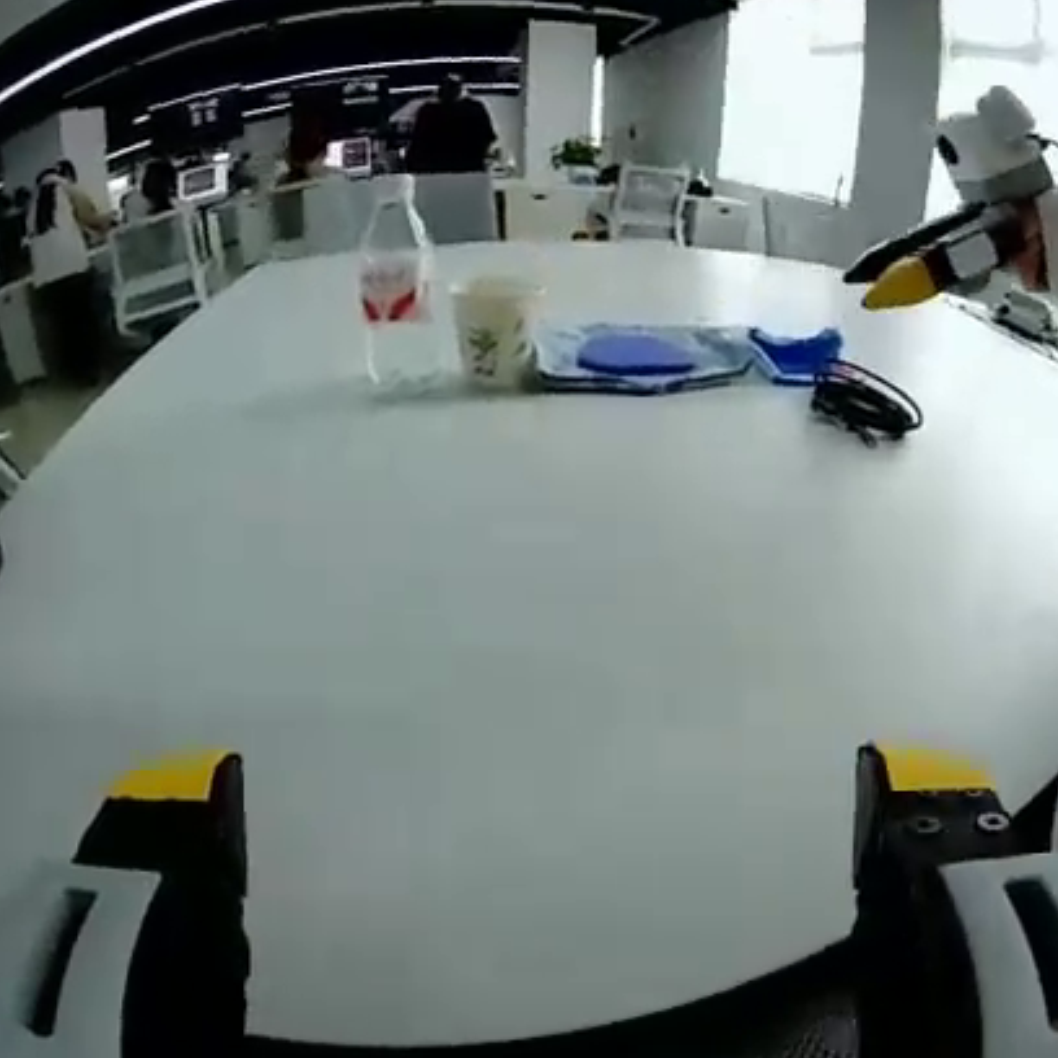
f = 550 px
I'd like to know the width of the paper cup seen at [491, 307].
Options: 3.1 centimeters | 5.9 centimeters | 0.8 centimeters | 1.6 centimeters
5.9 centimeters
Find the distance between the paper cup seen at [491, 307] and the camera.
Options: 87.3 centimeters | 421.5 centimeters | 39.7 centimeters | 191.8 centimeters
39.7 centimeters
